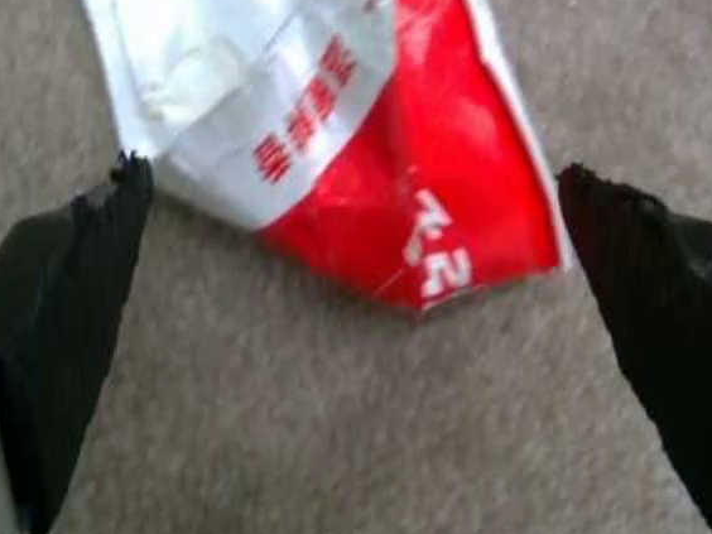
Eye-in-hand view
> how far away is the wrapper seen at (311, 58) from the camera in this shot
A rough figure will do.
The depth is 122 millimetres.
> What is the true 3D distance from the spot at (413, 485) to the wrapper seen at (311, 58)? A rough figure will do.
77 millimetres
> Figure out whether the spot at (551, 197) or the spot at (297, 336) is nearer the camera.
Pretty sure it's the spot at (297, 336).
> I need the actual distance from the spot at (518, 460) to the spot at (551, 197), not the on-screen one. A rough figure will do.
52 millimetres or so.
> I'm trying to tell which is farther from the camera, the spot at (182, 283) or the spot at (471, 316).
The spot at (471, 316) is deeper.
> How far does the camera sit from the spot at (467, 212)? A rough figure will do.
Roughly 150 millimetres.
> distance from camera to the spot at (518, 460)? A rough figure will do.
162 millimetres.
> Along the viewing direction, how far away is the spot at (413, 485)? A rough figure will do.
I'd estimate 148 millimetres.
